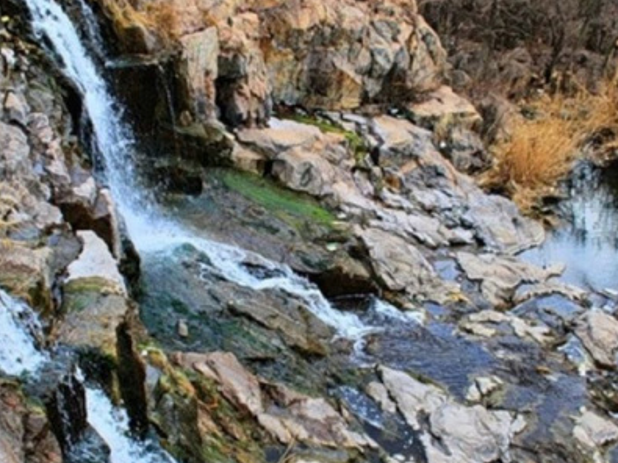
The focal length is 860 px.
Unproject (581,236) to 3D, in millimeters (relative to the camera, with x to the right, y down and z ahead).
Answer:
(3073, 63, 9655)

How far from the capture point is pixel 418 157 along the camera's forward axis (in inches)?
386

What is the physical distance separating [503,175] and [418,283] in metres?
3.55

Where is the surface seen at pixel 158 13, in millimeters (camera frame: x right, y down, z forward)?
(-1414, -2053, 8176)

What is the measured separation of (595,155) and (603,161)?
5.9 inches

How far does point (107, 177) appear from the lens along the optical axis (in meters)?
6.78

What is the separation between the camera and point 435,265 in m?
7.95

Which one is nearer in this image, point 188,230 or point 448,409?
point 448,409

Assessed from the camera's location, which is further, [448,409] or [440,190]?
[440,190]

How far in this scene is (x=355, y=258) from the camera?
7304mm

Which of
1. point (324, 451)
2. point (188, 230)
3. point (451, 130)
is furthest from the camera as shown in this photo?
point (451, 130)

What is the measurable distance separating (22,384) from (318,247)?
162 inches

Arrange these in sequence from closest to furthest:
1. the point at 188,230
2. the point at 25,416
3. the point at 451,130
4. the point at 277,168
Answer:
the point at 25,416 → the point at 188,230 → the point at 277,168 → the point at 451,130

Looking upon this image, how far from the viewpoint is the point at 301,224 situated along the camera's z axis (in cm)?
757

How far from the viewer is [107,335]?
13.1 ft

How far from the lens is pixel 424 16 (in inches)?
547

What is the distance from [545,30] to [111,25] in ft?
28.5

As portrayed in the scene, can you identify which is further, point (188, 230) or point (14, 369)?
point (188, 230)

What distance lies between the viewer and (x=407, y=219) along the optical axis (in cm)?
856

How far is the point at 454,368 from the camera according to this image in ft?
20.3

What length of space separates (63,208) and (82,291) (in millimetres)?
940

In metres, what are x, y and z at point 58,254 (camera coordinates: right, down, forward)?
(-1.29, 0.12, 4.42)

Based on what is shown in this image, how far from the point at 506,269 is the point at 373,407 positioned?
3.06m
